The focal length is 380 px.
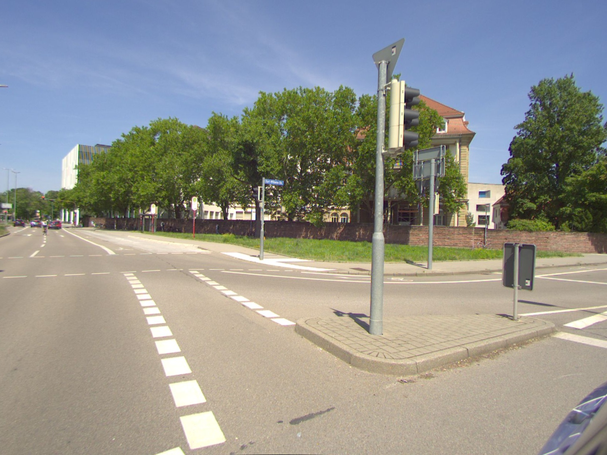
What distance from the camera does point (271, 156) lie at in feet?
100

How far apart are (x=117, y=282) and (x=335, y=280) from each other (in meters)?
6.18

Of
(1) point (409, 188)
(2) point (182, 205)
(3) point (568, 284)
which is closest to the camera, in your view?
(3) point (568, 284)

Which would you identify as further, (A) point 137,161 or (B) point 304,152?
(A) point 137,161

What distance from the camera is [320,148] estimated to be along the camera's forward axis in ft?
166

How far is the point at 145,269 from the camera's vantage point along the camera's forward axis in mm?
11427

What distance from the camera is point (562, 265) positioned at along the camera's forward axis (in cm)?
2310

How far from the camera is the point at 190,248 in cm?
1990

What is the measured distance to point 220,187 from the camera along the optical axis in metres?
48.9

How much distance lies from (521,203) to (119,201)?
78.2 metres

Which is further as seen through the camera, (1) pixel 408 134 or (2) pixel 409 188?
(2) pixel 409 188

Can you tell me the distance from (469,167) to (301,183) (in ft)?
81.3

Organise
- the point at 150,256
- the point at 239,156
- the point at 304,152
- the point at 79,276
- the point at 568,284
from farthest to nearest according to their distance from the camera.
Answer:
the point at 304,152 → the point at 239,156 → the point at 150,256 → the point at 568,284 → the point at 79,276

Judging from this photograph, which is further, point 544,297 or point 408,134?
point 544,297

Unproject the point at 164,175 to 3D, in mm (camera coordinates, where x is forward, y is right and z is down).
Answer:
(50329, -18966, -6789)

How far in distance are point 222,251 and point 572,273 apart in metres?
16.3

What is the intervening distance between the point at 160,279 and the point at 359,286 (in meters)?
5.30

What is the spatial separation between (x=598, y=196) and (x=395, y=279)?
43.5 meters

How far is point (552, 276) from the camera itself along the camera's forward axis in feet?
52.7

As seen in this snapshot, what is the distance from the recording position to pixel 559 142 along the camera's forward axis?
50.9m

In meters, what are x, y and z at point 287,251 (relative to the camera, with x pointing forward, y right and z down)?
(19.40, -0.83, 1.18)

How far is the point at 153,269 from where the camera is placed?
37.9 ft

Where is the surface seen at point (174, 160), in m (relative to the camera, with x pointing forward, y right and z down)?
(55.72, -19.55, -9.78)
